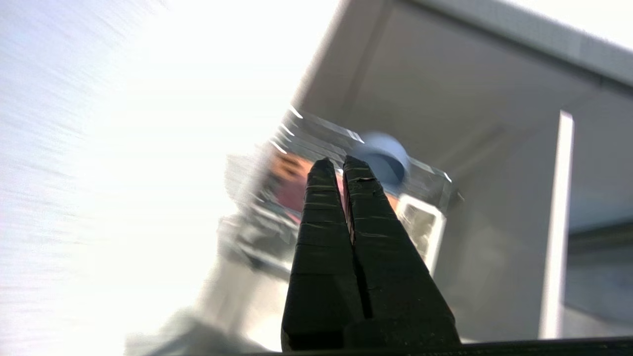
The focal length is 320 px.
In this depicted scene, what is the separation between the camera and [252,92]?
8.78 inches

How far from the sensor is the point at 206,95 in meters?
0.216

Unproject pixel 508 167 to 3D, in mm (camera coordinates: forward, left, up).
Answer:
(485, -290, 23)

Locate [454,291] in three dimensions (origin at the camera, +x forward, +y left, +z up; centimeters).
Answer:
(48.0, -20.6, -16.4)

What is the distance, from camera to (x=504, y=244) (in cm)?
41.1

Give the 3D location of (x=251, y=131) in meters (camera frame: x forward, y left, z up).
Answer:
(0.214, 0.043, 0.034)

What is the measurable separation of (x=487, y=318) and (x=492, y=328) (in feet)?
0.055

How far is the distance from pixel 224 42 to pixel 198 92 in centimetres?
4.5

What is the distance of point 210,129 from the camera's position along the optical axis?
0.210 metres

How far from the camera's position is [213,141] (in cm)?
20.8

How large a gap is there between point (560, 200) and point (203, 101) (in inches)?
14.96

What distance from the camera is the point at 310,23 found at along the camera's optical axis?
0.833 ft

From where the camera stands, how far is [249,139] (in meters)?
0.212

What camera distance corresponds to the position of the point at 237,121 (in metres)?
0.214

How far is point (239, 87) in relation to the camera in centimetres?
22.2

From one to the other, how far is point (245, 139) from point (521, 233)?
0.352 m

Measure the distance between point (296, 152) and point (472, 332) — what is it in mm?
407
